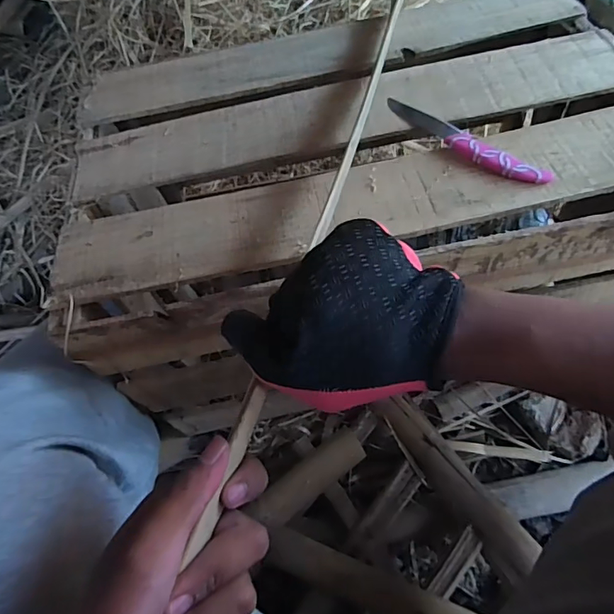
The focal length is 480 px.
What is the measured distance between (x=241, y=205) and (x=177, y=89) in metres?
0.204

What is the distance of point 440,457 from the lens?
64.1 centimetres

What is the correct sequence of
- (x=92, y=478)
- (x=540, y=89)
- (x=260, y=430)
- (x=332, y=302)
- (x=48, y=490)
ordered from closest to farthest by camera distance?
(x=332, y=302), (x=48, y=490), (x=92, y=478), (x=540, y=89), (x=260, y=430)

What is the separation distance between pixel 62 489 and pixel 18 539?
0.042 meters

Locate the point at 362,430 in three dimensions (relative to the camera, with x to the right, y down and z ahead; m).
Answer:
(0.081, 0.169, 0.688)

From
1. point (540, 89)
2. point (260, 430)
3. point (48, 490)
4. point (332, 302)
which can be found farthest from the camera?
point (260, 430)

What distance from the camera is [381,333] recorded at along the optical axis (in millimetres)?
244

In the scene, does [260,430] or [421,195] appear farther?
[260,430]

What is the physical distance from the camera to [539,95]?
44.5 centimetres

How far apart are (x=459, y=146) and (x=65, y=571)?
0.438 meters

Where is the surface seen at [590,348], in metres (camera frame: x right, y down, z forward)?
(0.136, 0.018, 0.224)

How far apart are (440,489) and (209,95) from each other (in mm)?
567

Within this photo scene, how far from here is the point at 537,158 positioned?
0.412 meters

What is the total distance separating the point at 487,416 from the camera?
720 millimetres

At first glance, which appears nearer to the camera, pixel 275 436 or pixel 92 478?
pixel 92 478

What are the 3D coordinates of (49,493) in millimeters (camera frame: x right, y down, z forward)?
(-165, 117, 328)

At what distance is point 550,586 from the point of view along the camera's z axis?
1.253 feet

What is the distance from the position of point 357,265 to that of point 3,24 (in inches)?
52.41

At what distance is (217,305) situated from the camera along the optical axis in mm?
416

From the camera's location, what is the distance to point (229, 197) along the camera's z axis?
45.3 cm

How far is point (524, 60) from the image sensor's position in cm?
47.2

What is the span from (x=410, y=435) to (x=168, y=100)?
1.713 feet

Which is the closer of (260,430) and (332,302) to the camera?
(332,302)
